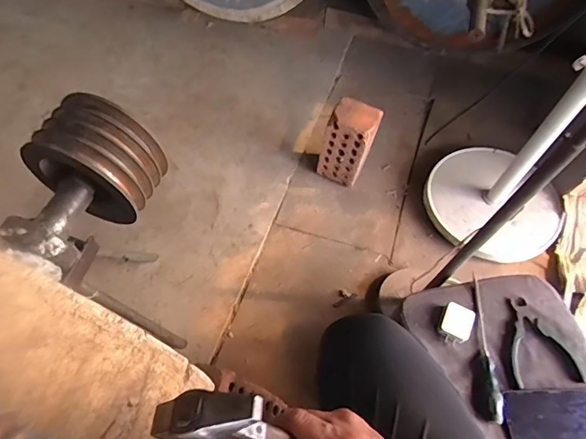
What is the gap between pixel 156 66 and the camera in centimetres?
127.9

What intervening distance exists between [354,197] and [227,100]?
49.0cm

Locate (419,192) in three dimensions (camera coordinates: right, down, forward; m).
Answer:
(0.316, -0.069, 1.083)

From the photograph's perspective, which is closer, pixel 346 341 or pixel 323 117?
pixel 346 341

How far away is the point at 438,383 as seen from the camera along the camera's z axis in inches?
20.80

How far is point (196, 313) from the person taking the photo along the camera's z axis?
930 millimetres

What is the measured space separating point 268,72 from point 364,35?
1.007 feet

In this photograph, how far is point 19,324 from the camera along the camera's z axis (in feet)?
0.992

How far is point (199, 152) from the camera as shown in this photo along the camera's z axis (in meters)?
1.134

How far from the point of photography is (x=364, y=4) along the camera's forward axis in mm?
1139

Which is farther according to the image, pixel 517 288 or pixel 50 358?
pixel 517 288

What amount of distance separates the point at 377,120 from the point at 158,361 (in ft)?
2.405

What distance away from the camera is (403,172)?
3.704 ft

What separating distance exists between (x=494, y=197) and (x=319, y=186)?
17.11 inches

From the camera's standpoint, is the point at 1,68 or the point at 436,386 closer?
the point at 436,386

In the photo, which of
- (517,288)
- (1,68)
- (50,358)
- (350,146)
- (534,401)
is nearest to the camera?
(50,358)

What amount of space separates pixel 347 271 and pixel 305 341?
0.630ft

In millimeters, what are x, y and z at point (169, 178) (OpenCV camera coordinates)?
(-323, -108, 1075)

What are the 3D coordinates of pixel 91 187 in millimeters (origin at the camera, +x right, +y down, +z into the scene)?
(-313, -49, 631)

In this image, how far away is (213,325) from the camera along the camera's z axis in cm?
91.3

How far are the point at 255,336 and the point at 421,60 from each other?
2.881ft

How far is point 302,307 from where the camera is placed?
37.61 inches

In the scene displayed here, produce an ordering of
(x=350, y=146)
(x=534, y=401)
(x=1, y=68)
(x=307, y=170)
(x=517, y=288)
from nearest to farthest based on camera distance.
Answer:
(x=534, y=401) → (x=517, y=288) → (x=350, y=146) → (x=307, y=170) → (x=1, y=68)
